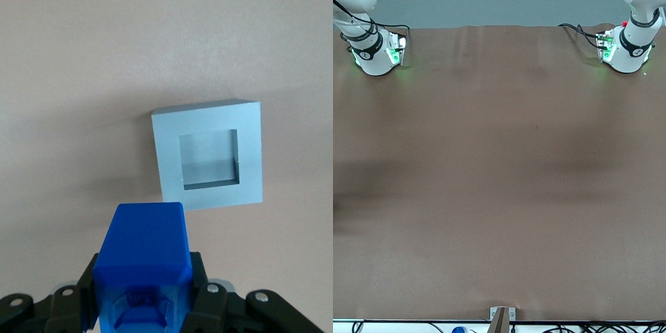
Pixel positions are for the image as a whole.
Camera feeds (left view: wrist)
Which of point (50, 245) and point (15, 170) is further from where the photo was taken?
point (50, 245)

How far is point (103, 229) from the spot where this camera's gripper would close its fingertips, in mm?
200

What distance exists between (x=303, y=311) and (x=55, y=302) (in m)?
0.40

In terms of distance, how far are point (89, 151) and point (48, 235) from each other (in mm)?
127

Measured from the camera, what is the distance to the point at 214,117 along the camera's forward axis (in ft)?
0.73

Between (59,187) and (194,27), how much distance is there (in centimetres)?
23.8

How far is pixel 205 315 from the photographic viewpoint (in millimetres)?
84

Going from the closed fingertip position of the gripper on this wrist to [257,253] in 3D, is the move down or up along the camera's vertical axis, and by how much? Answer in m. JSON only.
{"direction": "down", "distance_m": 0.061}

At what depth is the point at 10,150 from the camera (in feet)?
1.03

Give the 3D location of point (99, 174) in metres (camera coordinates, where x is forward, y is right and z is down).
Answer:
(0.321, -0.080, 0.010)

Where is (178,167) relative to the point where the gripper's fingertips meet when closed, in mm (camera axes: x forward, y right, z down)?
(83, 21, -53)

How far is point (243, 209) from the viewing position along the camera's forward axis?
33.3cm

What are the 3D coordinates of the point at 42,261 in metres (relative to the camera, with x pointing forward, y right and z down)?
(0.352, -0.165, 0.126)

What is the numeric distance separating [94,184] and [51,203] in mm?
61

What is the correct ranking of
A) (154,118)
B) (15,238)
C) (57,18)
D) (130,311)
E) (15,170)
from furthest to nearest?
(15,238) > (15,170) > (57,18) > (154,118) > (130,311)

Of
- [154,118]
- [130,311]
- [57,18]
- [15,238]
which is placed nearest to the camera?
[130,311]

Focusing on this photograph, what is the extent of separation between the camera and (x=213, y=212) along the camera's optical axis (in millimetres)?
334

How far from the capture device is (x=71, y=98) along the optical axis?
297 mm

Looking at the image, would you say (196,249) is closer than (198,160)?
No

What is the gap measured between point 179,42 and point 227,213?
0.679ft

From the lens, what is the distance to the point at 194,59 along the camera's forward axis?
0.29m

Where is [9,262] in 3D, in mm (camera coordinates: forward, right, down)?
(353, -210, 128)

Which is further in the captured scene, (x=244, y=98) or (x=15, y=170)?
(x=15, y=170)

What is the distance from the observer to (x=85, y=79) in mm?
292

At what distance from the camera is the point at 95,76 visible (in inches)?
11.47

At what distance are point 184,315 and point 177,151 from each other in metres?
0.14

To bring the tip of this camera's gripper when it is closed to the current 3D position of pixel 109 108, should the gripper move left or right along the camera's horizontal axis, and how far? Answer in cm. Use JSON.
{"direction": "left", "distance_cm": 5.4}
